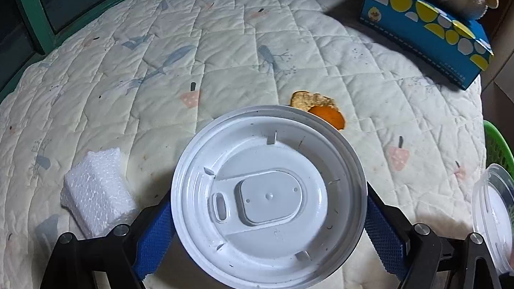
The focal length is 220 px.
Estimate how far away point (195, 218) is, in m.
0.095
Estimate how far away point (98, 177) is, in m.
0.131
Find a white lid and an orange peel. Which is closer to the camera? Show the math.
White lid: at (267, 198), depth ≈ 10.8 cm
Orange peel: at (321, 108), depth ≈ 18.6 cm
Compare the depths: 10.8 < 18.6
Answer: white lid
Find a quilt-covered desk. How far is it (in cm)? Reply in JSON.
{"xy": [216, 52], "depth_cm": 25.5}
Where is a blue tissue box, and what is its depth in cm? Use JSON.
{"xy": [425, 30], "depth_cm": 24.5}
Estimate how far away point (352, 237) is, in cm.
9.4
